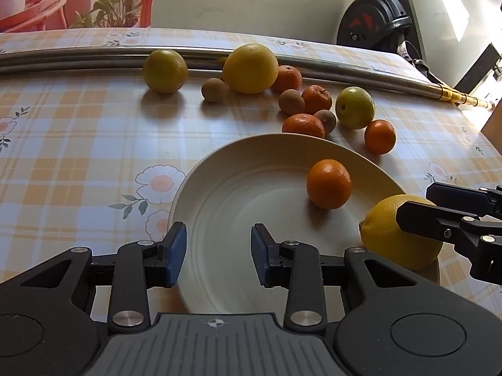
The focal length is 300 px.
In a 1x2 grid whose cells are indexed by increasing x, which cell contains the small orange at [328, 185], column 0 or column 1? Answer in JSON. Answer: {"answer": "column 1"}
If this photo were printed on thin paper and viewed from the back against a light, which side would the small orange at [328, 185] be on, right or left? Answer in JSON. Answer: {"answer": "left"}
